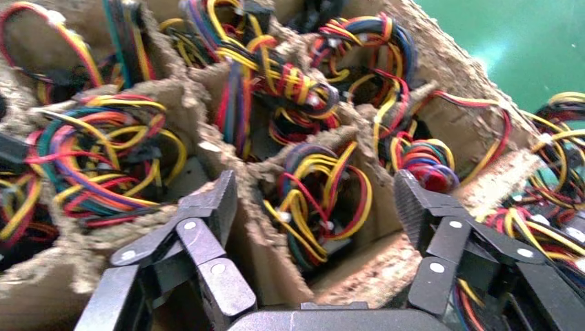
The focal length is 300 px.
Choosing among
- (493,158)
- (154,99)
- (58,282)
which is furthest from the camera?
(493,158)

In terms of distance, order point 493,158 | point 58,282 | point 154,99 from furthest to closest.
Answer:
point 493,158, point 154,99, point 58,282

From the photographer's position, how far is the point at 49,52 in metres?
0.207

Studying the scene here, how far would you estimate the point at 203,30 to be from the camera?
20.0 cm

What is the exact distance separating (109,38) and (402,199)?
236 mm

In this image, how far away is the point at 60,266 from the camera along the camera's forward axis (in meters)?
0.142

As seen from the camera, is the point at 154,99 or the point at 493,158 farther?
the point at 493,158

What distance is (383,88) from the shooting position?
25.1 cm

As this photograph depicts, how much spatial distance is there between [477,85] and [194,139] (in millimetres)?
222

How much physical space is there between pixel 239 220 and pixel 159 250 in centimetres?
9.2

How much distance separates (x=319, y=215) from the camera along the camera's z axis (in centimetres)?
20.6

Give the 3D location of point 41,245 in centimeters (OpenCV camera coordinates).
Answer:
(-13.9, 4.2, 16.3)

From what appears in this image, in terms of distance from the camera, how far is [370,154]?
21.1cm

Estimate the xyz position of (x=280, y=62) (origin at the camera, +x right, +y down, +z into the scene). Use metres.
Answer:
(-0.009, -0.065, 0.183)

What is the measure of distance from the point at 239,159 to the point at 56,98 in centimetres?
13.3

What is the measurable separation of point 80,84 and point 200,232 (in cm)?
17.8

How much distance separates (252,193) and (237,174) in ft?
0.048

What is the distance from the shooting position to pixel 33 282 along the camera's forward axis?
0.456 feet

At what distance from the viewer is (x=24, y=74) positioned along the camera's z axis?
0.191m

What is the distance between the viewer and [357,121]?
21.1cm

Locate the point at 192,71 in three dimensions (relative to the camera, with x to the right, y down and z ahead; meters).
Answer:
(-0.069, -0.066, 0.203)

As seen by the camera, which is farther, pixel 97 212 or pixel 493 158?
pixel 493 158

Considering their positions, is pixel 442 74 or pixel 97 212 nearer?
pixel 97 212
